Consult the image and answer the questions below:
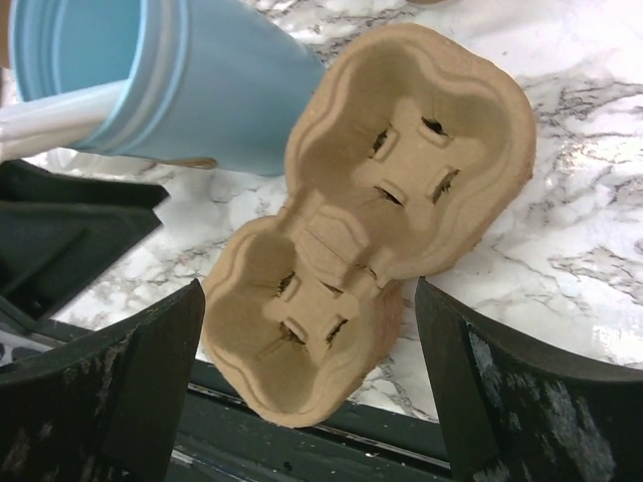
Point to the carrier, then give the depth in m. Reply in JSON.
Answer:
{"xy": [402, 151], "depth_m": 0.222}

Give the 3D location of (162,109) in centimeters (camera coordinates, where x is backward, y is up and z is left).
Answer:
(-17.6, 6.0, 7.3)

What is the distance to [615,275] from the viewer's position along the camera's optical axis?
21.2 cm

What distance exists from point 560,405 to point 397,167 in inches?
7.01

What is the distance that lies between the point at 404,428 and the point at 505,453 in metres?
0.22

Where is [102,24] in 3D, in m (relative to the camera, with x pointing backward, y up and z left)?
(-0.220, 0.124, 0.125)

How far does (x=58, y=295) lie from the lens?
0.678 feet

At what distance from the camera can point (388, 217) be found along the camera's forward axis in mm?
213

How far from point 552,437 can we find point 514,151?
126 millimetres

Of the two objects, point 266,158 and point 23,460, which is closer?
point 23,460

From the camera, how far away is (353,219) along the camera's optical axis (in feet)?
0.64

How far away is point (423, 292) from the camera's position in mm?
141

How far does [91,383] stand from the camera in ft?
0.26

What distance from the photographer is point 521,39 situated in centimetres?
22.7

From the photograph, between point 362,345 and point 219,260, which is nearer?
point 362,345

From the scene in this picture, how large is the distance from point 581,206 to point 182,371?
0.719ft

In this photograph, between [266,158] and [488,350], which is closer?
[488,350]

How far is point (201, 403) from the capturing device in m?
0.37
